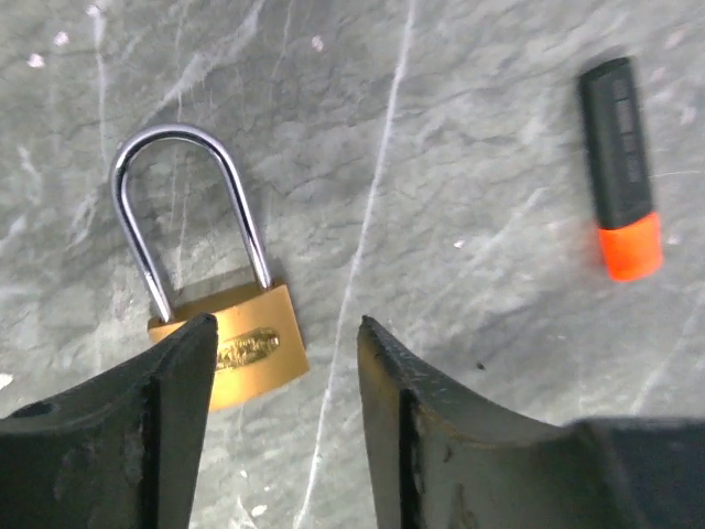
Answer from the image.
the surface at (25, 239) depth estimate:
15.8 centimetres
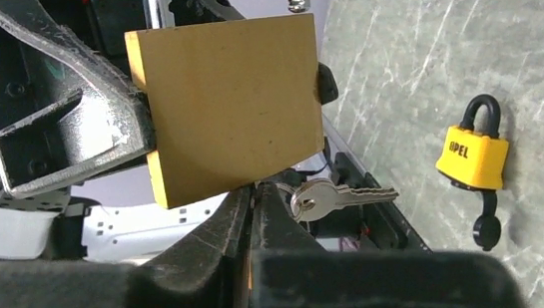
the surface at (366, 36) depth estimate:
52.9 centimetres
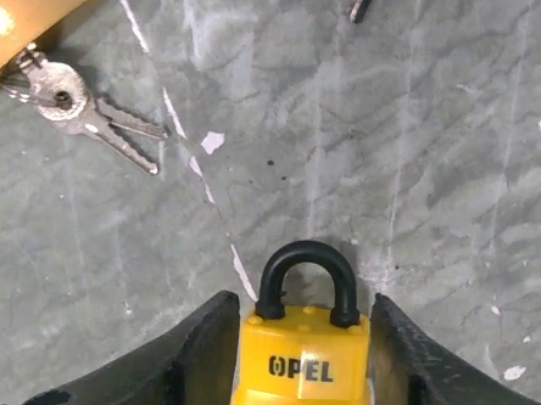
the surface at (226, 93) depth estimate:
17.9 centimetres
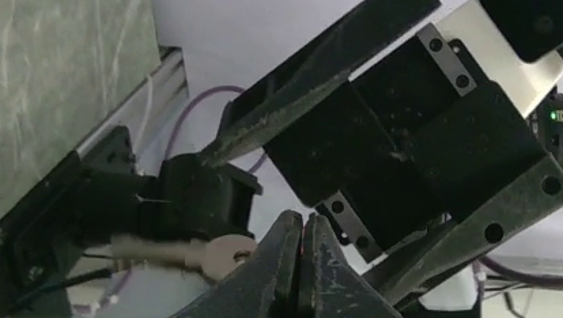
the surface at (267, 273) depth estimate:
10.0 centimetres
